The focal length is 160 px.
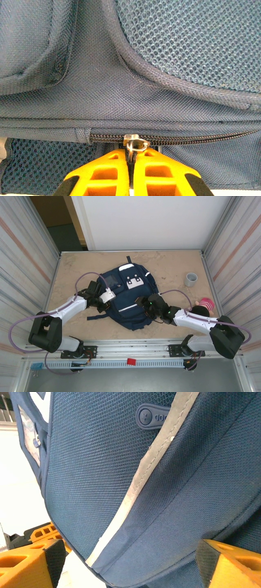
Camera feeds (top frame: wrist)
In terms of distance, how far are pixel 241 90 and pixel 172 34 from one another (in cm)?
4.3

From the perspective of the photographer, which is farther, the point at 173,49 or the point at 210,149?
the point at 210,149

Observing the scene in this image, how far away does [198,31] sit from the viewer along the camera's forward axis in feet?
0.249

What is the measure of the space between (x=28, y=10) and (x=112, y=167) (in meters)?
0.075

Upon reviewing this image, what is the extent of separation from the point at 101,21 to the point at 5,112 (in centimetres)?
6.7

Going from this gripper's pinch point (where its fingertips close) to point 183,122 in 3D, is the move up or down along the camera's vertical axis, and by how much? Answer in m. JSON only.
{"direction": "up", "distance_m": 0.021}

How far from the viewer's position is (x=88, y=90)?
8.0 centimetres

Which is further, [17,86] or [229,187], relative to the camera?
[229,187]

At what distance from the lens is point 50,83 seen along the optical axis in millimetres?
79

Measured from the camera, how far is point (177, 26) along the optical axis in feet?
0.241

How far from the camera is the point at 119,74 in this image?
0.080 metres

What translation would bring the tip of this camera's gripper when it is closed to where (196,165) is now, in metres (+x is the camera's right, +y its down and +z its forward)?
(0.045, 0.012, 0.012)

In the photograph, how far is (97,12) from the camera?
74mm

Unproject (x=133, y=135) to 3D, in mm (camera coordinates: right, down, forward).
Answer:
(2, 20, 84)

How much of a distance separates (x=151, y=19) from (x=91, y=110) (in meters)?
0.051

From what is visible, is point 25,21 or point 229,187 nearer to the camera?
point 25,21

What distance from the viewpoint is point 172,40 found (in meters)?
0.073

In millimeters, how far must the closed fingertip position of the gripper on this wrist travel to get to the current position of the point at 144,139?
15

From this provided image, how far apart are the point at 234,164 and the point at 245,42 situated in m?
0.082

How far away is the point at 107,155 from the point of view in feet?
0.262

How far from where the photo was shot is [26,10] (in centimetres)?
6.4

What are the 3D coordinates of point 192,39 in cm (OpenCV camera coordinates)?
(3.0, -2.7, 7.5)

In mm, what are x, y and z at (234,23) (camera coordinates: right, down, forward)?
(54, -38, 81)

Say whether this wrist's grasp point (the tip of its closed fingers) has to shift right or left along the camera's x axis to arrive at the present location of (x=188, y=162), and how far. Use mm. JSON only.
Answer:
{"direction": "right", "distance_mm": 39}
